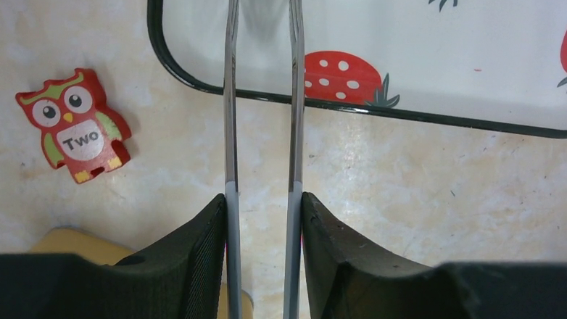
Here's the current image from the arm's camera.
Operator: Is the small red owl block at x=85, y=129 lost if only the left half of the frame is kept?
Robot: no
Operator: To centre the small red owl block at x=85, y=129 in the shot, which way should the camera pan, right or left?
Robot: left
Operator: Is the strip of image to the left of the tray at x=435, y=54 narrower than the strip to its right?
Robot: no
